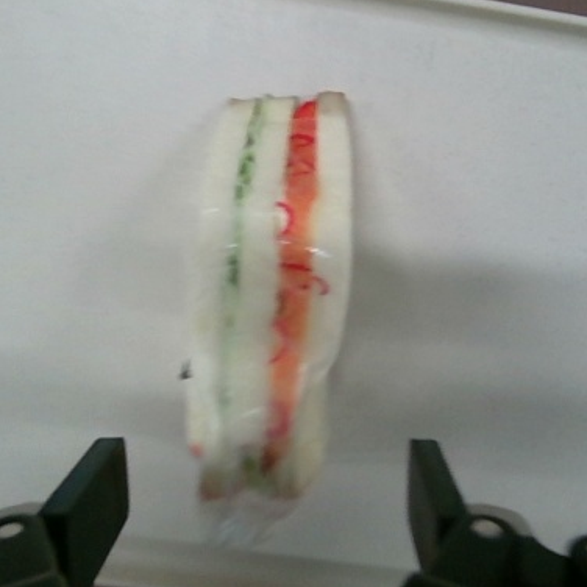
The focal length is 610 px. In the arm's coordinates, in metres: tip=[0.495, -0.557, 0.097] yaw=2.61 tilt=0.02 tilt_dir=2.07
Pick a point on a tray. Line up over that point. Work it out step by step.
Tray: at (570, 177)
Where the gripper would land: (275, 416)
Gap right in the picture ~ 0.121 m
Gap up in the picture ~ 0.070 m
Picture right, in the arm's axes = (cos(yaw), sin(yaw)) = (cos(2.61), sin(2.61)) = (-0.862, 0.507)
Picture up, in the arm's axes = (-sin(yaw), cos(yaw)) = (-0.507, -0.862)
Move = gap right * picture right + gap up * picture up = 0.121 * (-0.862, 0.507) + 0.070 * (-0.507, -0.862) = (-0.140, 0.001) m
Goal = tip + move = (0.495, -0.557) + (-0.140, 0.001) = (0.355, -0.556) m
Distance to move = sqrt((-0.140)**2 + 0.001**2) = 0.140 m
Already lined up (within 0.02 m)? 0.140 >= 0.02, so no
